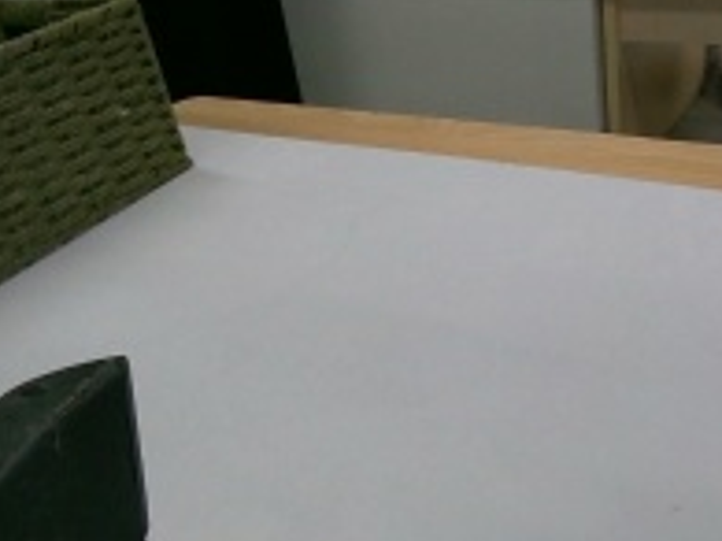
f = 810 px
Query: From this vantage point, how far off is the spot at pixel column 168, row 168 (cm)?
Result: 58.2 centimetres
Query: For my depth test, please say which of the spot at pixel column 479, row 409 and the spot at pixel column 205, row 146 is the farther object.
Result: the spot at pixel column 205, row 146
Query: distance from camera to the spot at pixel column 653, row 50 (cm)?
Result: 163.0 centimetres
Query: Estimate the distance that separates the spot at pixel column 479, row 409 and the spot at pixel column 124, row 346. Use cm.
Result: 19.4 centimetres
